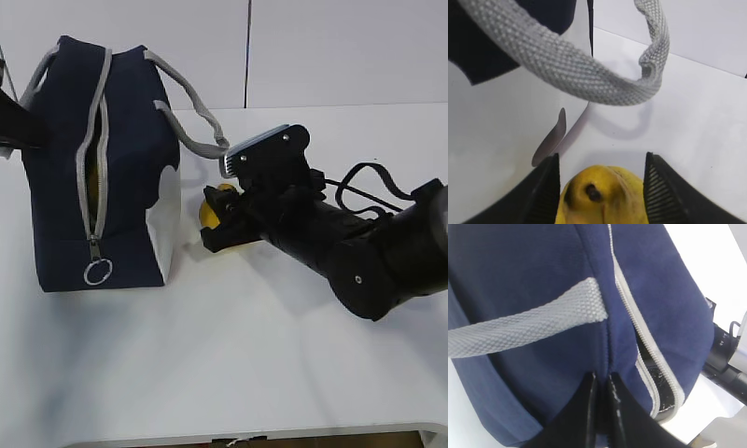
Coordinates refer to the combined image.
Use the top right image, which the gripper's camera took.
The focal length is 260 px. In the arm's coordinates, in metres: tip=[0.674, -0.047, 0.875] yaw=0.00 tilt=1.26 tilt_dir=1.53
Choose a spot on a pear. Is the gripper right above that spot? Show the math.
Pear: at (603, 211)
Where the gripper would land: (600, 177)
Gap right in the picture ≈ 0.003 m
Gap up in the picture ≈ -0.014 m
Picture right, in the arm's axes = (cos(yaw), sin(yaw)) = (cos(0.00), sin(0.00)) = (1.000, 0.000)
Picture up, in the arm's axes = (-sin(yaw), cos(yaw)) = (0.000, 1.000)
Move = gap right * picture right + gap up * picture up = 0.003 * (1.000, 0.000) + (-0.014) * (0.000, 1.000) = (0.003, -0.014) m
Target = tip + move = (0.674, -0.047) + (0.003, -0.014) = (0.677, -0.061) m
Distance to move = sqrt(0.003^2 + (-0.014)^2) = 0.014 m
Lined up (within 0.02 m)? 0.014 < 0.02, so yes
